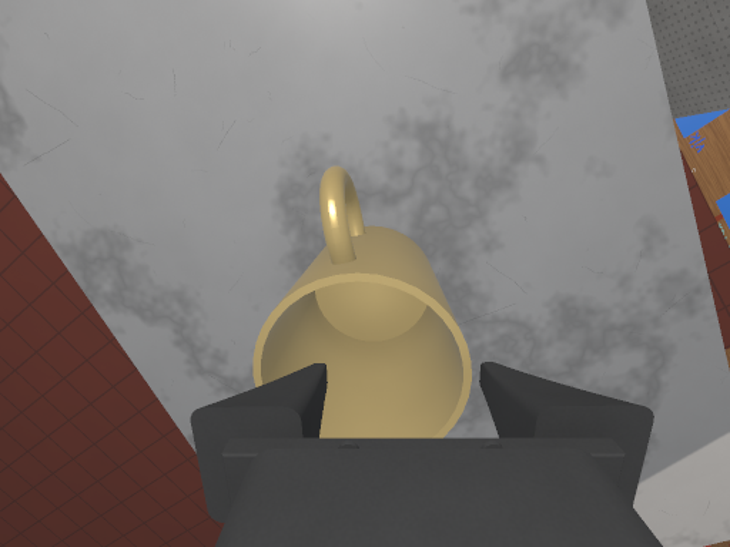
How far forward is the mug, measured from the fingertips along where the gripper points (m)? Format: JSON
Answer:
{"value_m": 0.098}
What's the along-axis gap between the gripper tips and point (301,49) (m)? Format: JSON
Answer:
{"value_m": 0.104}
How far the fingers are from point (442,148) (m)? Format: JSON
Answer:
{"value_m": 0.136}
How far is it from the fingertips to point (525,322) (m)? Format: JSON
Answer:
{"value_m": 0.134}
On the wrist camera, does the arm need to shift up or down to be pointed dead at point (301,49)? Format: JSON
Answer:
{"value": "up"}
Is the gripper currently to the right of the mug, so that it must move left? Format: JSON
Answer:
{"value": true}
